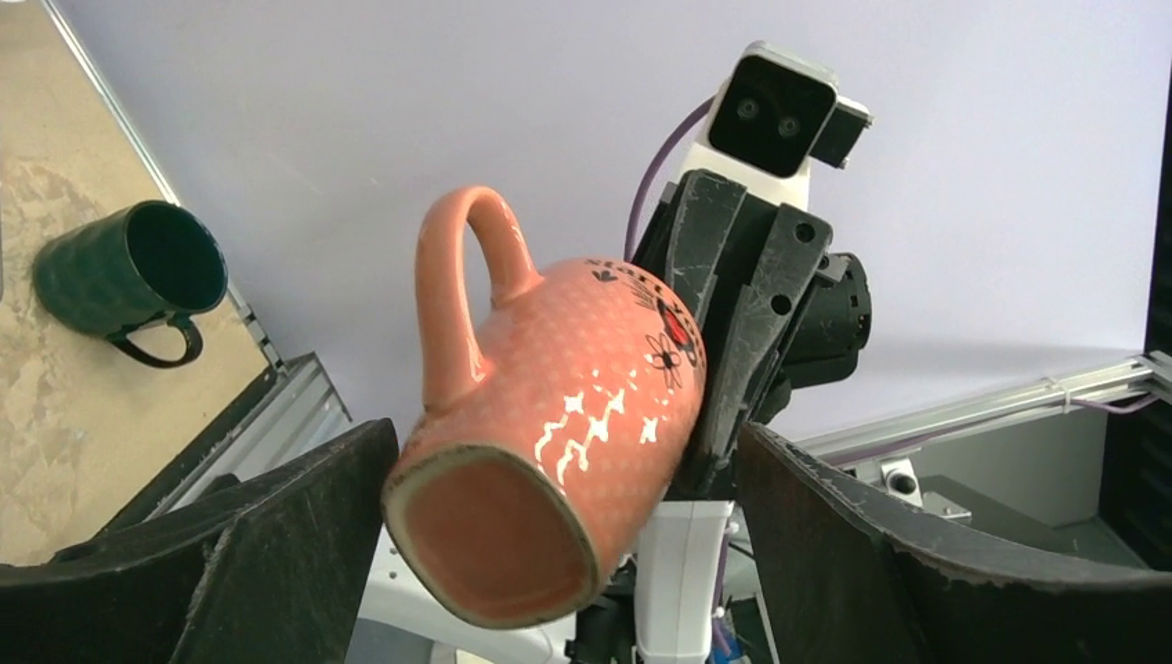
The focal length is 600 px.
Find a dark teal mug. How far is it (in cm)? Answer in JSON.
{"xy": [131, 273], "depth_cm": 40.7}
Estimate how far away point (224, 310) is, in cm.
59.0
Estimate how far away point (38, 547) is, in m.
0.379
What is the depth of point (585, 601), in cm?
11.4
